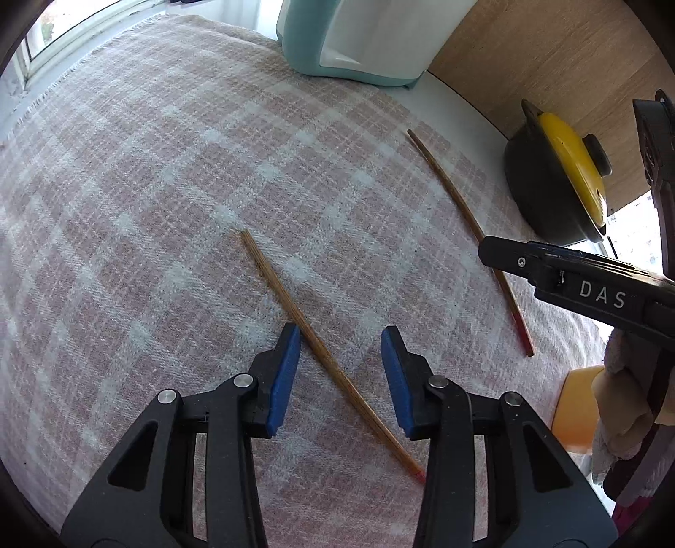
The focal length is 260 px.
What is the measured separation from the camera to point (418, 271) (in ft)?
0.524

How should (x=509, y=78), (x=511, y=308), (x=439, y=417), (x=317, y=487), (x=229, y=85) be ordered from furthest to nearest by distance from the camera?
1. (x=509, y=78)
2. (x=511, y=308)
3. (x=229, y=85)
4. (x=317, y=487)
5. (x=439, y=417)

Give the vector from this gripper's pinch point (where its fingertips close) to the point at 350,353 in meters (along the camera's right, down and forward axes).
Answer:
(0.007, 0.011, 0.002)

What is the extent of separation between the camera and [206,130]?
0.140 meters

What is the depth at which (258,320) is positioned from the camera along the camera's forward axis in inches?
4.82

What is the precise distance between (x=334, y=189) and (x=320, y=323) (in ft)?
0.268

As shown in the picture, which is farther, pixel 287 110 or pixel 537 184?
pixel 537 184

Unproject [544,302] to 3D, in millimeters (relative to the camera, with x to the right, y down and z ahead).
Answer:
(211, 37, 203)

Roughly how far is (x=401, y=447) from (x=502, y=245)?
13.4 centimetres

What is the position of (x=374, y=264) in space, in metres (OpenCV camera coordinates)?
(0.021, -0.001, 0.151)

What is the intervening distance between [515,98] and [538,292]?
12.32 inches

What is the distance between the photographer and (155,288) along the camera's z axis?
108mm

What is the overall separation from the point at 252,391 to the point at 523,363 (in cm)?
22.0

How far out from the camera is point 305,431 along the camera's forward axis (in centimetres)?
11.3

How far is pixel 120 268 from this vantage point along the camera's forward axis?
0.103 m

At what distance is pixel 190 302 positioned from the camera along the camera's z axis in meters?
0.113

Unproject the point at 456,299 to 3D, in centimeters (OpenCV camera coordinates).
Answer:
(8.1, 2.3, 16.4)

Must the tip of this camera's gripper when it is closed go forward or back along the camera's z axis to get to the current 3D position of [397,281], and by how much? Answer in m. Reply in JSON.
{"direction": "forward", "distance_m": 0.022}

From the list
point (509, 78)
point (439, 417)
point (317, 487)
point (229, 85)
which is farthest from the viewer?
point (509, 78)

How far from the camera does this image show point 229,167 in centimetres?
13.8

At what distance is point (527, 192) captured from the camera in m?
0.209

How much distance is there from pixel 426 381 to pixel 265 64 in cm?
25.5

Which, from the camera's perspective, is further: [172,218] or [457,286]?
[457,286]

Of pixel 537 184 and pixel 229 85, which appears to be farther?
pixel 537 184

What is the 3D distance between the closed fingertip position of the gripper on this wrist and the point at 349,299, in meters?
0.021

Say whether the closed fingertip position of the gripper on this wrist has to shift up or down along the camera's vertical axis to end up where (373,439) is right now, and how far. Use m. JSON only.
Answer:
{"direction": "down", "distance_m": 0.062}

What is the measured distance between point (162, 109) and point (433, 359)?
0.840 feet
